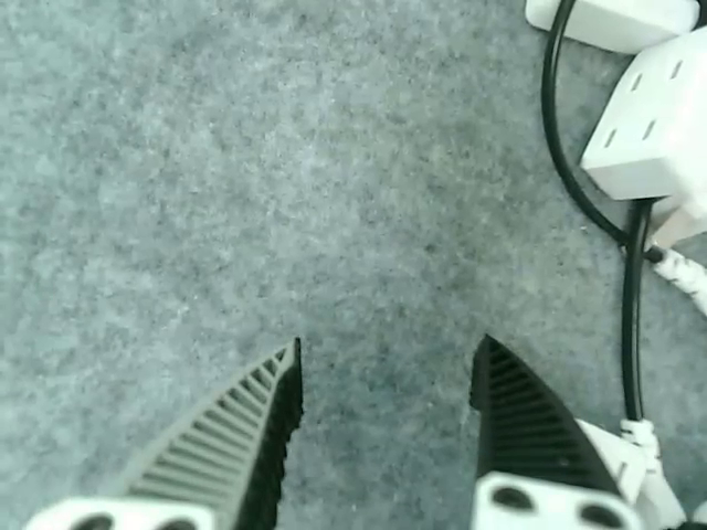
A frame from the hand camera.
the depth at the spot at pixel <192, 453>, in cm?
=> Approximately 8.8 cm.
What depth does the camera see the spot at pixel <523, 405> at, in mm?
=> It's roughly 90 mm from the lens.
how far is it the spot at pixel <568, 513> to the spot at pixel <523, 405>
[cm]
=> The distance is about 2.7 cm.
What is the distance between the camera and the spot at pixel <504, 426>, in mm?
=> 85 mm.
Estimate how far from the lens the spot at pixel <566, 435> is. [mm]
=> 80 mm or so.
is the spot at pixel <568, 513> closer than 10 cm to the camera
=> yes
